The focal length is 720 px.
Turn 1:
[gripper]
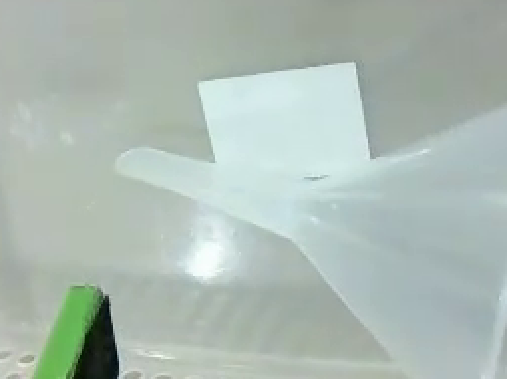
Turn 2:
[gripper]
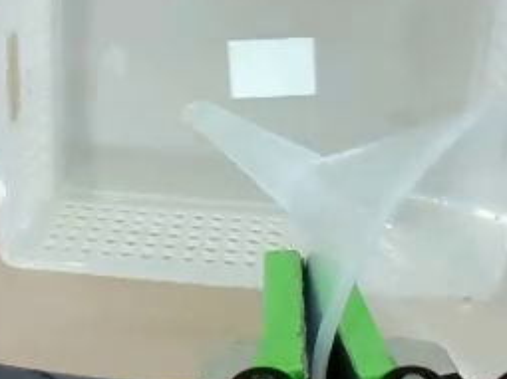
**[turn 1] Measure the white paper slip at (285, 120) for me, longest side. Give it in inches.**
2.0 inches.

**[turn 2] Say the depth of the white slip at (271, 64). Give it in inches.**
The camera is 16.9 inches from the white slip at (271, 64).

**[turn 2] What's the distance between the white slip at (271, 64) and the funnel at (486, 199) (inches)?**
Straight line: 10.3 inches.

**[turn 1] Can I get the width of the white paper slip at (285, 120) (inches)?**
I'd put it at 1.3 inches.

